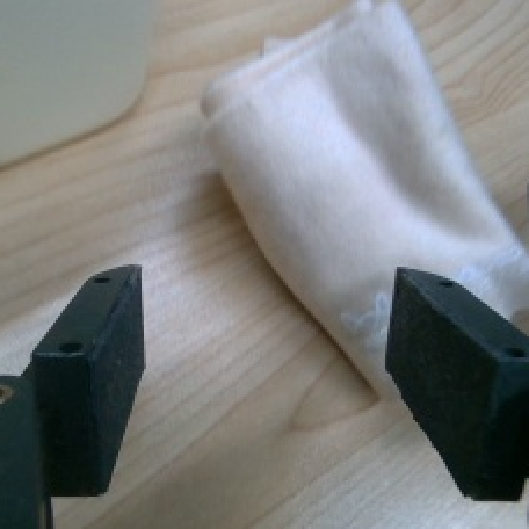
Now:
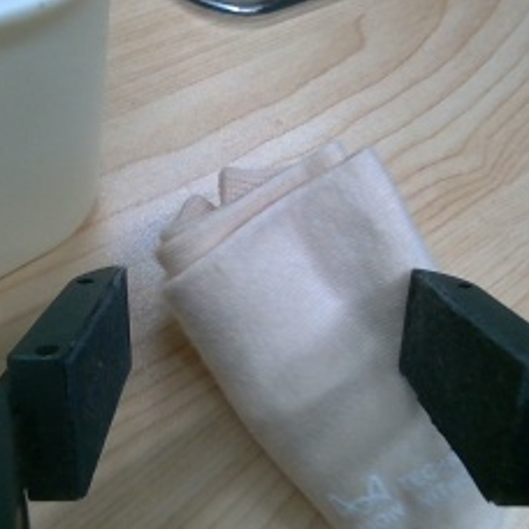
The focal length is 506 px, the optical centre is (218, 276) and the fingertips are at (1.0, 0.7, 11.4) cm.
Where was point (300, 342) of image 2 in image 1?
[321, 174]
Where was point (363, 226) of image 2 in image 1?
[384, 69]
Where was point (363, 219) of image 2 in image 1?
[384, 62]
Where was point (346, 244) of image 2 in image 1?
[369, 88]
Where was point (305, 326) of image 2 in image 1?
[327, 160]
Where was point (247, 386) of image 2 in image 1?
[272, 215]
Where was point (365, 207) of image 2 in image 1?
[386, 51]
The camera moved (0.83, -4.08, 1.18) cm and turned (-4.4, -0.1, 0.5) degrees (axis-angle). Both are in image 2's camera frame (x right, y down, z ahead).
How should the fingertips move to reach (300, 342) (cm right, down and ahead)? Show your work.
In image 1: (321, 174)
Lens distortion: small
Without the rotation = (321, 174) rotated by (4.4, 0.1, -0.5) degrees = (323, 132)
Shift in y = 132 - 342 = -210 px
Pixels from centre = 132 - 276 = -144 px
Depth = (focal length * move down - pixels from centre * move ahead) / shift = (506 * (-4.08) - (-144) * 1.18) / (-210) = (-2064.48 - (-169.92)) / (-210) = -1894.56 / (-210) = 9.0 cm
Right of the camera = (x - centre x) * depth / focal length = (300 - 218) * 9.0 / 506 = 1.5 cm
Down from the camera = (y - centre y) * depth / focal length = (342 - 276) * 9.0 / 506 = 1.2 cm
Offset = (right, down, depth) - fingertips = (1.5, 1.2, 9.0) - (1.0, 0.7, 11.4) = (0.5, 0.5, -2.4) cm
Between the fingers? yes
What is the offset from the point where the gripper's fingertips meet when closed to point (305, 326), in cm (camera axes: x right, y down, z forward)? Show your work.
In image 1: (327, 160)
Lens distortion: small
Without the rotation = (327, 160) rotated by (4.4, 0.1, -0.5) degrees = (329, 117)
Shift in y = 117 - 326 = -209 px
Pixels from centre = 117 - 276 = -159 px
Depth = (focal length * move down - pixels from centre * move ahead) / shift = (506 * (-4.08) - (-159) * 1.18) / (-209) = (-2064.48 - (-187.62)) / (-209) = -1876.86 / (-209) = 9.0 cm
Right of the camera = (x - centre x) * depth / focal length = (305 - 218) * 9.0 / 506 = 1.5 cm
Down from the camera = (y - centre y) * depth / focal length = (326 - 276) * 9.0 / 506 = 0.9 cm
Offset = (right, down, depth) - fingertips = (1.5, 0.9, 9.0) - (1.0, 0.7, 11.4) = (0.5, 0.2, -2.4) cm
Between the fingers? yes
